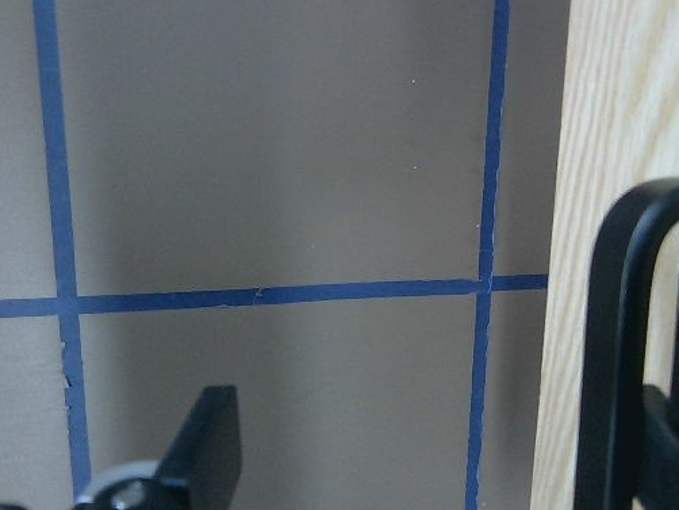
What depth would a depth sensor at the camera report for the spot at (563, 259)?
Answer: about 0.202m
Which of the spot at (37, 138) and the handle seen at (610, 371) is at the greater distance from the camera?
Answer: the spot at (37, 138)
From this vantage point, how far off is the spot at (637, 340)?
Answer: about 0.125m
How far does the camera sit from the spot at (260, 56)?
Answer: about 0.337m
Is the separation between the spot at (380, 282) and the camera under 0.88m? (Y/N)
Answer: Y
Depth estimate for the spot at (114, 430), please.
Answer: about 0.367m
Measure how far the handle seen at (610, 371) and the spot at (637, 340) are from each other.
Answer: about 0.009m
